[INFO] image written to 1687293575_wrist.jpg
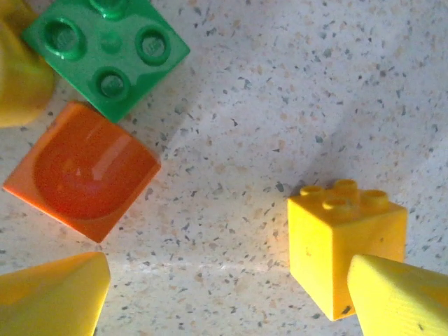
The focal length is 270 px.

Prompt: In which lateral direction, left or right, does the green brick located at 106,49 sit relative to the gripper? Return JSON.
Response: {"result": "left"}

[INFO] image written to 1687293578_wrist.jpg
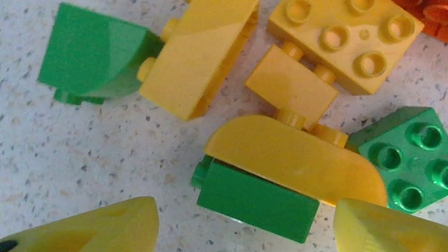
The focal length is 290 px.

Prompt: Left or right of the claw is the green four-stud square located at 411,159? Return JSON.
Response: {"result": "right"}

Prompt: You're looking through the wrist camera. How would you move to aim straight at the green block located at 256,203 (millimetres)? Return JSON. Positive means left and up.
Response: {"left_mm": -4, "up_mm": 1}

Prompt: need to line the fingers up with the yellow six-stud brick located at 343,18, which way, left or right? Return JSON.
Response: {"result": "right"}

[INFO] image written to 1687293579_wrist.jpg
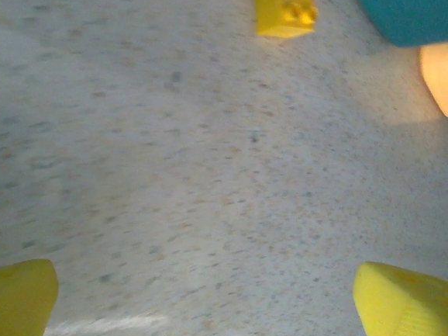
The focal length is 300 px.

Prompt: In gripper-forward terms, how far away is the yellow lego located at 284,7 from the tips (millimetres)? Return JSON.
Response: {"result_mm": 120}

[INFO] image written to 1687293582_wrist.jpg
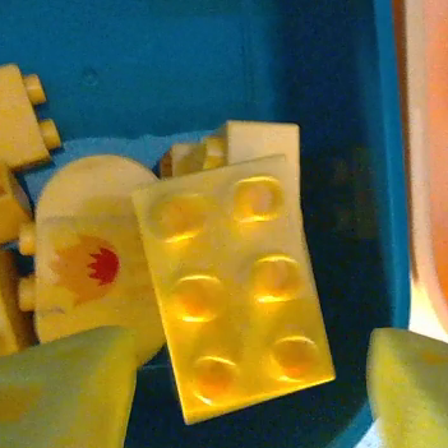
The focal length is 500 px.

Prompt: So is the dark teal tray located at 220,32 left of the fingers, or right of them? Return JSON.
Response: {"result": "left"}

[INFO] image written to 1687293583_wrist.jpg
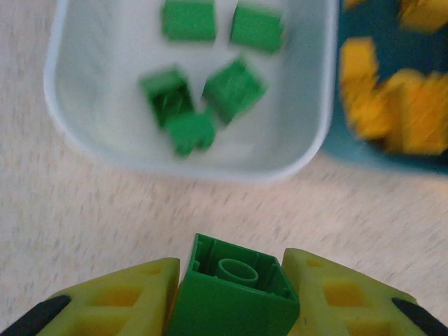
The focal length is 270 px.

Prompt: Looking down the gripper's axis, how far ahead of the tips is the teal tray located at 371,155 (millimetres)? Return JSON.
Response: {"result_mm": 97}

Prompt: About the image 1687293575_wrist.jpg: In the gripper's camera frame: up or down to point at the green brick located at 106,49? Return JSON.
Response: {"result": "up"}

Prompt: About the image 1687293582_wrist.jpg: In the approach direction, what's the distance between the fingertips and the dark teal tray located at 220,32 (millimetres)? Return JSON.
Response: {"result_mm": 129}

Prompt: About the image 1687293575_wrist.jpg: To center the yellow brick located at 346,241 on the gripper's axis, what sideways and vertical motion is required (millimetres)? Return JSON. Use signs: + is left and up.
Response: {"left_mm": -40, "up_mm": 8}

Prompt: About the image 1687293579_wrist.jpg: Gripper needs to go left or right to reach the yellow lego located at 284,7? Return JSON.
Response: {"result": "right"}

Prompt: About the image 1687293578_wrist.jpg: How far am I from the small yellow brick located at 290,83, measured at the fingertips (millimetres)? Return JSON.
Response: {"result_mm": 49}

